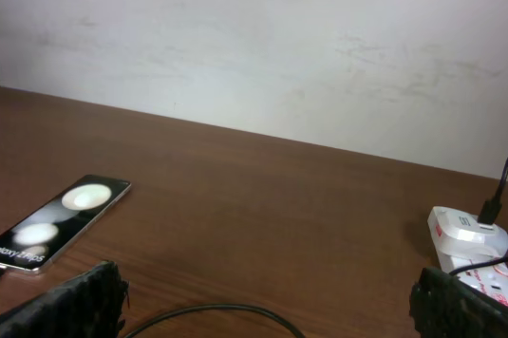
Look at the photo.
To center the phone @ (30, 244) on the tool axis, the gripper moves 0.250 meters left and 0.133 meters down.
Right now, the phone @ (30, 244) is 0.336 meters from the gripper tips.
